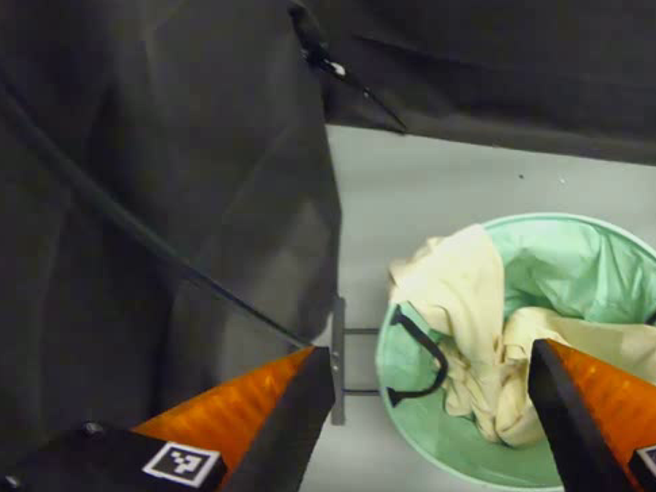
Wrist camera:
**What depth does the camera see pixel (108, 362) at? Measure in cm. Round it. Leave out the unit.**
59

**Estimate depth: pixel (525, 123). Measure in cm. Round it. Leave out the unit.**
98

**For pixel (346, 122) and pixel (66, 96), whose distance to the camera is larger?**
pixel (346, 122)

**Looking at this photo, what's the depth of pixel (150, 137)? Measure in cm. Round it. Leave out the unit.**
67

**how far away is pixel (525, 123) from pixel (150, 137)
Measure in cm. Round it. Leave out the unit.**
88

